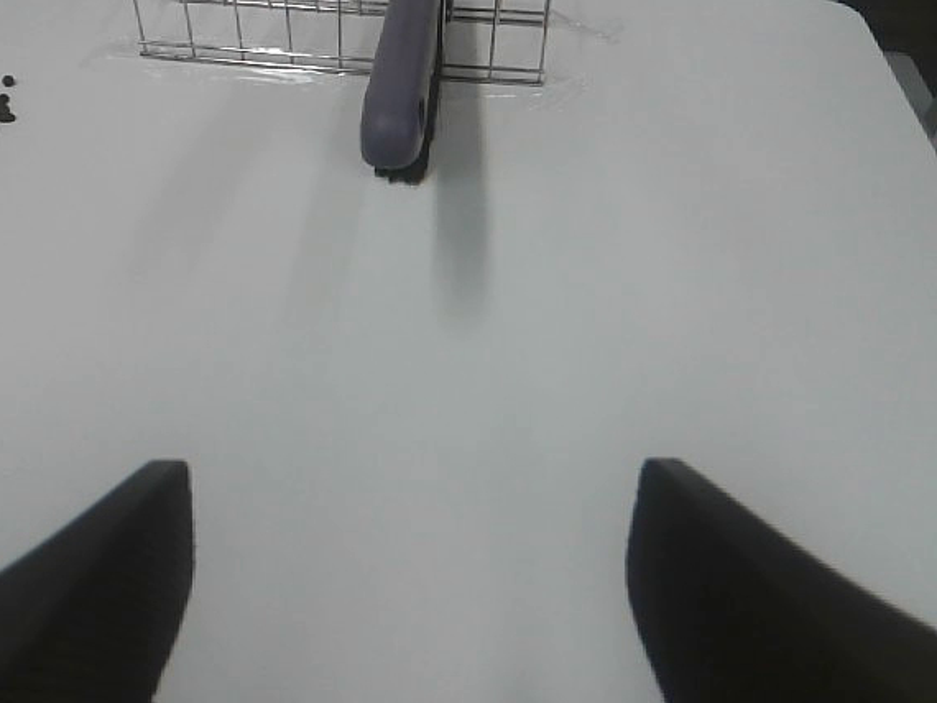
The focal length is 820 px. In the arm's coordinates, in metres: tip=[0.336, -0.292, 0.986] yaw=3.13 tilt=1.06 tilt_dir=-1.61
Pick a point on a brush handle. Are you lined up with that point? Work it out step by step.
Brush handle: pixel (403, 89)
Going straight down, the gripper lands: below the picture
Gap right in the picture ≈ 0.007 m
Gap up in the picture ≈ 0.259 m
Picture right, in the arm's axes = (cos(yaw), sin(yaw)) = (cos(3.13), sin(3.13)) = (-1.000, 0.012)
Picture up, in the arm's axes = (-sin(yaw), cos(yaw)) = (-0.012, -1.000)
Move = gap right × picture right + gap up × picture up = 0.007 × (-1.000, 0.012) + 0.259 × (-0.012, -1.000) = (-0.010, -0.259) m
Goal = tip + move = (0.336, -0.292) + (-0.010, -0.259) = (0.326, -0.551) m
Length of the move = √((-0.010)² + (-0.259)²) = 0.259 m
Lined up (within 0.02 m)? 0.259 ≥ 0.02, so no
